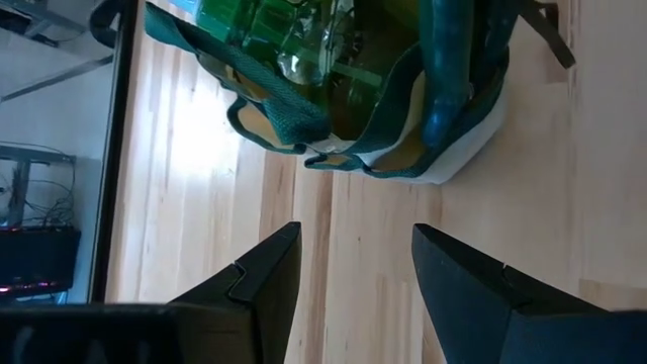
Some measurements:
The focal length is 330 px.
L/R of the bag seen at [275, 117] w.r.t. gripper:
Left
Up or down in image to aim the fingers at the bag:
Up
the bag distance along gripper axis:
4.7 cm
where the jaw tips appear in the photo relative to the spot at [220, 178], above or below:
Below
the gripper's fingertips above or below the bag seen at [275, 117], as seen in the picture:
Below
